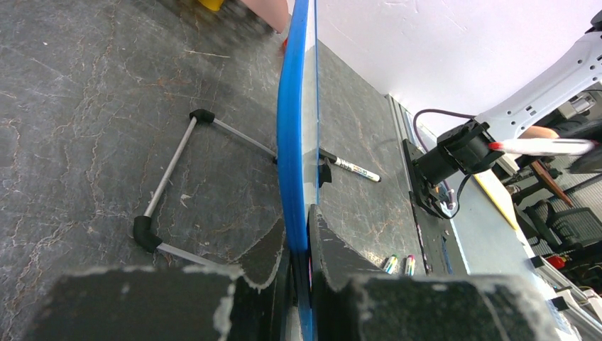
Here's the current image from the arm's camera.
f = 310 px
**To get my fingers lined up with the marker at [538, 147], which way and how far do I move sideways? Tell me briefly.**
Looks like 13.1cm to the right.

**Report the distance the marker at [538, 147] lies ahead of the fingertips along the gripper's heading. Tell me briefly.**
About 3.7cm along the axis.

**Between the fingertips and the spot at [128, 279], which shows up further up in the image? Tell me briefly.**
In the image, the fingertips appear further up.

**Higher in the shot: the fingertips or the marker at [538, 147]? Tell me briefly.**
The marker at [538, 147] is higher in the shot.

